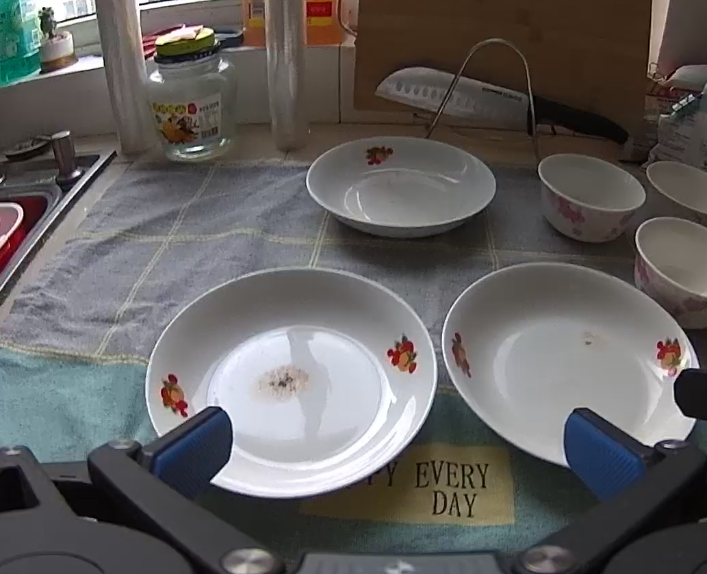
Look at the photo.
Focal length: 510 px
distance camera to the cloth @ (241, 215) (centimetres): 48.0
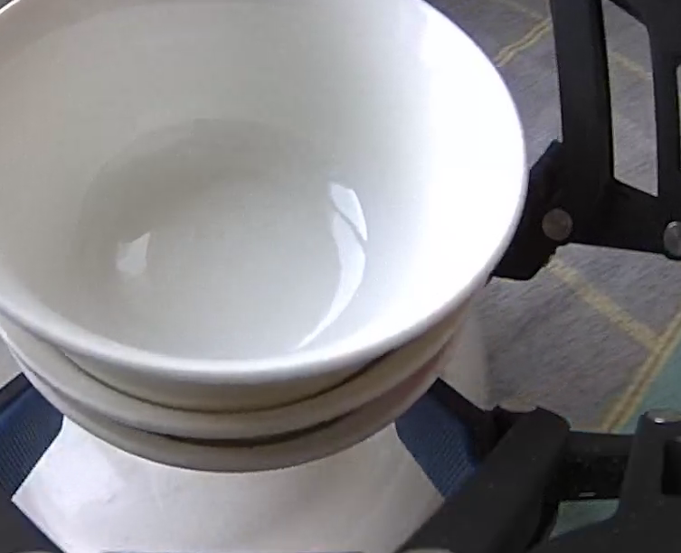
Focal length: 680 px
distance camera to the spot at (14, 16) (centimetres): 12.5
